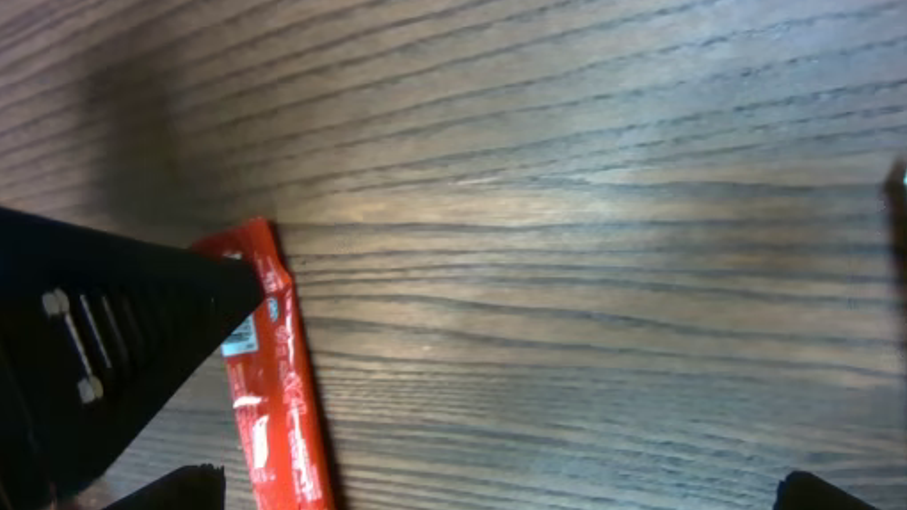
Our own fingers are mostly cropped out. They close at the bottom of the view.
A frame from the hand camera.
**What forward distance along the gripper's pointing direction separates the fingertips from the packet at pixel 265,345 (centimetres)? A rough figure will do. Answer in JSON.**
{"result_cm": 9}

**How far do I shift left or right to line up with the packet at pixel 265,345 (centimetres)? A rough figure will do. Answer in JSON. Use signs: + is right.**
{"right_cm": -8}

